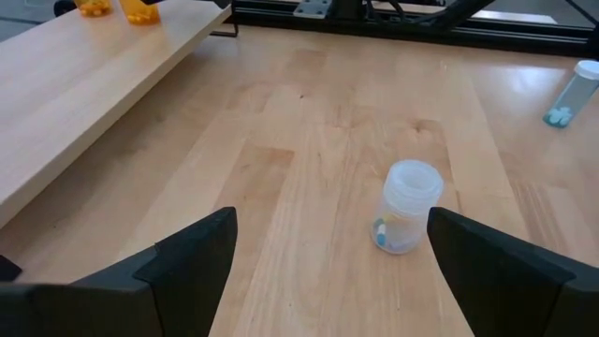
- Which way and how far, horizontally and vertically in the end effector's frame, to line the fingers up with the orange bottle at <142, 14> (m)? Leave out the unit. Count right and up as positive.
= [-0.207, 0.111]
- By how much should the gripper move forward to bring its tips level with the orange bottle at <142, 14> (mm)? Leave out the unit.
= 315
